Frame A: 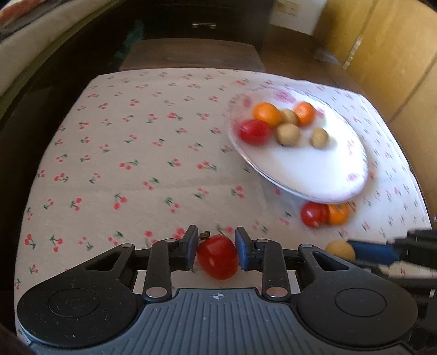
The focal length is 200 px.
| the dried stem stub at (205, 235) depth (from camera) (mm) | 149 |
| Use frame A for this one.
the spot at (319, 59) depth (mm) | 992 |
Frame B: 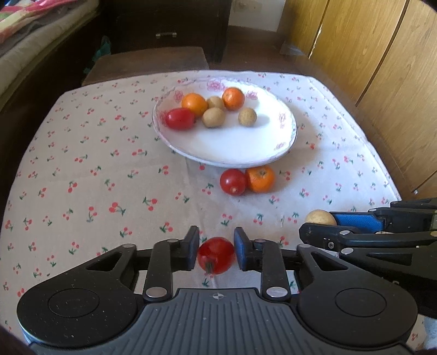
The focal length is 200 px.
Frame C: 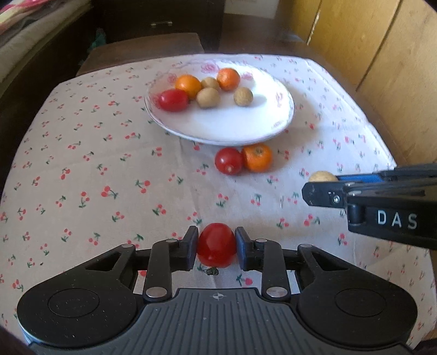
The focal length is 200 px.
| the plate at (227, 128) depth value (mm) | 235 |
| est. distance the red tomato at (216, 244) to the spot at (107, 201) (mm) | 119 |
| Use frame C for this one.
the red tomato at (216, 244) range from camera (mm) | 136 |
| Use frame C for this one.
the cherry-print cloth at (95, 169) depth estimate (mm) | 196 |
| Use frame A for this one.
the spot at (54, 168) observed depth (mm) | 177 |
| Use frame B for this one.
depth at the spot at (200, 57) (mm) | 404 |
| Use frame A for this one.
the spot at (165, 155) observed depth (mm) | 211 |
